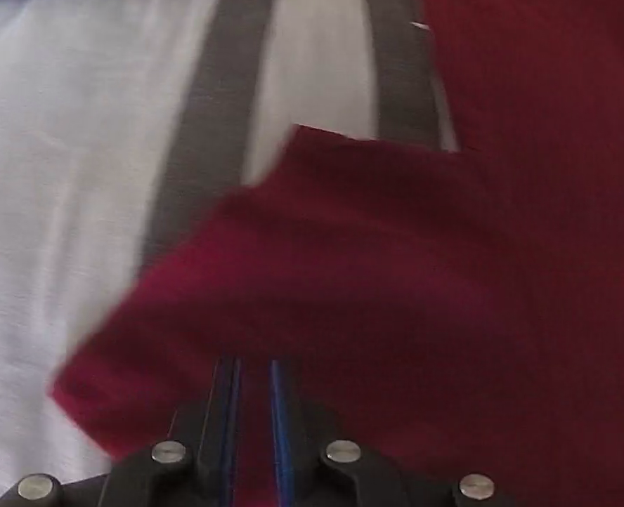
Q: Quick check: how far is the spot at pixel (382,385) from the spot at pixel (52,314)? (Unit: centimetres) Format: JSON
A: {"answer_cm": 15.0}
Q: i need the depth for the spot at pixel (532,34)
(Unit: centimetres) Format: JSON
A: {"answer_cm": 29.6}
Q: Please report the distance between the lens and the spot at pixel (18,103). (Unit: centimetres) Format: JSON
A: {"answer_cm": 21.2}
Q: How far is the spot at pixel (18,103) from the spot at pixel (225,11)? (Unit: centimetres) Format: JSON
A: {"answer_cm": 15.5}
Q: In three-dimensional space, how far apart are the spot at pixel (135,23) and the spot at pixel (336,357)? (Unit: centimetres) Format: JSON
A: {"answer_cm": 25.6}
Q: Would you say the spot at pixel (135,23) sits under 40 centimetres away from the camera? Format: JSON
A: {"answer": true}
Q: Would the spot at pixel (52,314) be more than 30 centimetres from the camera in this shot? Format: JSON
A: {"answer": false}
